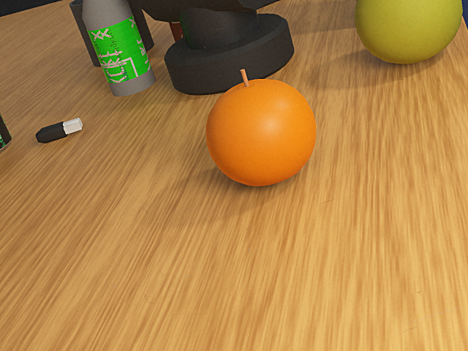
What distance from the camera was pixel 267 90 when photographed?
358mm

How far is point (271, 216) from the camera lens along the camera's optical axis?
0.35 meters

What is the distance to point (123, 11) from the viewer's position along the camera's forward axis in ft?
1.97

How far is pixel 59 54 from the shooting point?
0.89m

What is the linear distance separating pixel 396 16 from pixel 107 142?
0.25 m

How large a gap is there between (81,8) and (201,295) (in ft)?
1.68

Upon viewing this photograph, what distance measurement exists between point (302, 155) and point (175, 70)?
9.37 inches

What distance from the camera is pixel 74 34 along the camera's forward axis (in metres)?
0.99

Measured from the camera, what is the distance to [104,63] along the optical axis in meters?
0.62

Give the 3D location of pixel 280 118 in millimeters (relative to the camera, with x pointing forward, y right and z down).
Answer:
(350, 26, -32)

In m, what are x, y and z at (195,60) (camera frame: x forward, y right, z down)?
(0.546, -0.033, -0.100)

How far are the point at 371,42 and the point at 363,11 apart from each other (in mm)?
24

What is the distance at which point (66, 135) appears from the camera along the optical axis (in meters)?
0.57

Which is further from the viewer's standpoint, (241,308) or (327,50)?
(327,50)

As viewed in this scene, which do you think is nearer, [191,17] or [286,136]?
[286,136]

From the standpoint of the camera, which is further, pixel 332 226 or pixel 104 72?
pixel 104 72

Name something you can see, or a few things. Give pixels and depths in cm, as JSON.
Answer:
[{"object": "plug", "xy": [58, 131], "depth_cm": 56.5}]

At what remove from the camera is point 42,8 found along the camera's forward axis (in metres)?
1.35
